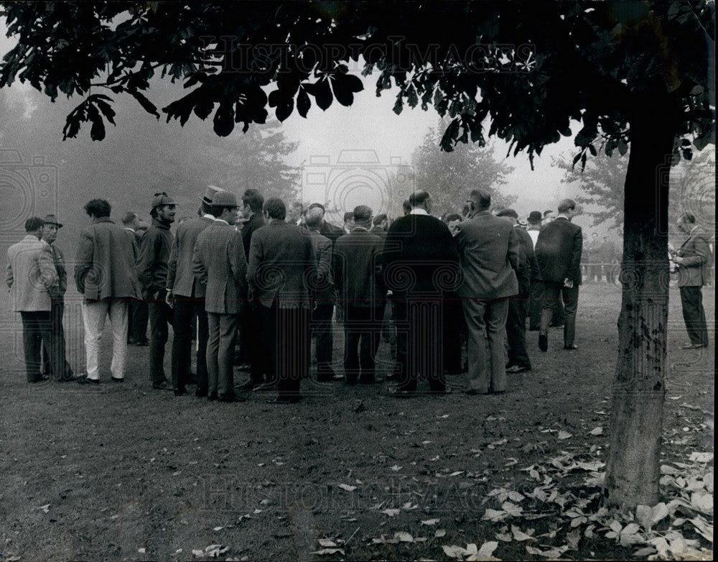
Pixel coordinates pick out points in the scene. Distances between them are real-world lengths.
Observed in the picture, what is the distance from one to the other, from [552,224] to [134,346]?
736cm

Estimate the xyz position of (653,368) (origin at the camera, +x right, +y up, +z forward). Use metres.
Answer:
(1.80, -0.53, 4.31)

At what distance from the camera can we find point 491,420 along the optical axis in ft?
22.4

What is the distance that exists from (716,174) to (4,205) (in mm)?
34117

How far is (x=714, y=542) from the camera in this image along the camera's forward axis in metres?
2.72

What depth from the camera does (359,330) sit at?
8.70 meters

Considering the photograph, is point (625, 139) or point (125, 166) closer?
point (625, 139)

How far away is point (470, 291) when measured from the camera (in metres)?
8.00

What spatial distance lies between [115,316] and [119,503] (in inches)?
169

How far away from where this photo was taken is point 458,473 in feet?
17.2

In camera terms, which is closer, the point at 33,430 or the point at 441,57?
the point at 441,57

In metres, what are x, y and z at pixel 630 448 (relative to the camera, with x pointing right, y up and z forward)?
(1.67, -1.03, 4.35)

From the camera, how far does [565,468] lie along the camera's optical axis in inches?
207

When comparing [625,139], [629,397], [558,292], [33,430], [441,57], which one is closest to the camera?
[441,57]

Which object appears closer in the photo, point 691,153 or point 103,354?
point 691,153

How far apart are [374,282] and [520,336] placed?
2.28 m

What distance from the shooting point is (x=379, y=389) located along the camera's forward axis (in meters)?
8.50

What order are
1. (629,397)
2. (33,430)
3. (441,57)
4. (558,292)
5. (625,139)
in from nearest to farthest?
(441,57) → (629,397) → (625,139) → (33,430) → (558,292)

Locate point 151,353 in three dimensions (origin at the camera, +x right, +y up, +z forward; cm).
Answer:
(-255, -90, 871)

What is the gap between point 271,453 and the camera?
5.92 m

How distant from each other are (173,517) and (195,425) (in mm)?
2368

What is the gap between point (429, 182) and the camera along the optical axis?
31219 mm

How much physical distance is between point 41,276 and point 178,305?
209 cm
